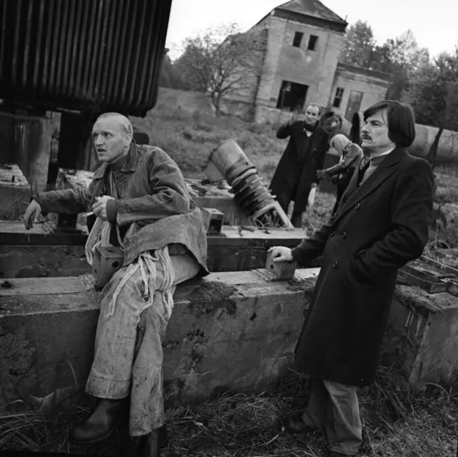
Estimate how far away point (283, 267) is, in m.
3.283
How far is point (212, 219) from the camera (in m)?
4.137
